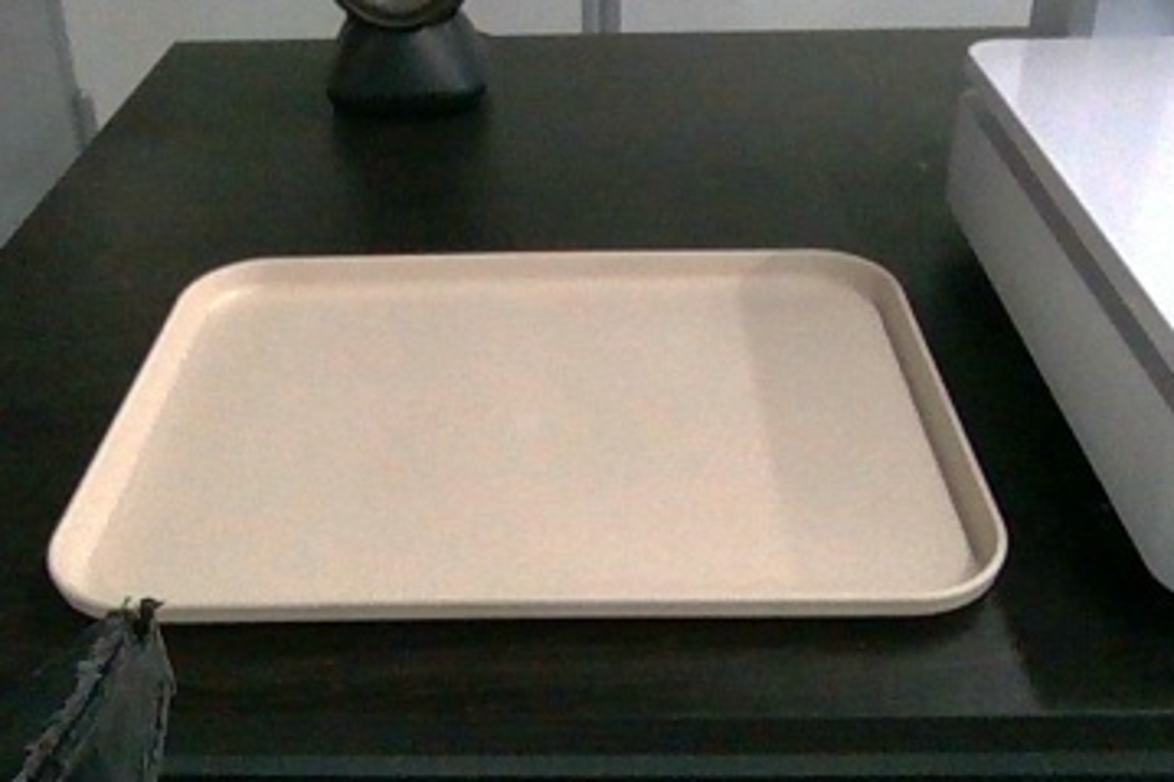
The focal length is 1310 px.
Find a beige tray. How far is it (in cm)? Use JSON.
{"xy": [649, 433], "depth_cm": 47.7}
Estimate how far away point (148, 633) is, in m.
0.111
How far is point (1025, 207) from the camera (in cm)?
48.6
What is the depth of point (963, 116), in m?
0.570
